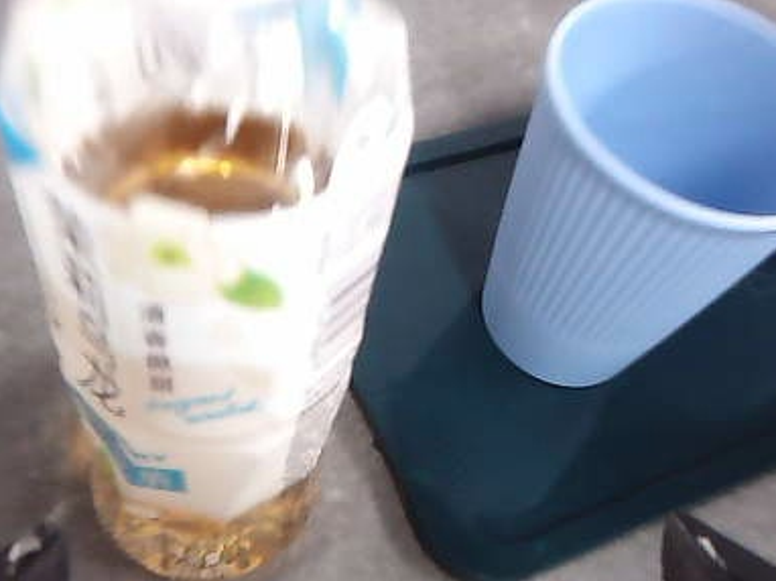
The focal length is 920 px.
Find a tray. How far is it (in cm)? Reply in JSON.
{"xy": [519, 470], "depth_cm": 29.7}
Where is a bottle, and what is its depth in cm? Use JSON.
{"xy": [202, 98], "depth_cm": 12.3}
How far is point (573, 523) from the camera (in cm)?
28.8
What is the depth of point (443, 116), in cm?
37.6
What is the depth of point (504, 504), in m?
0.29
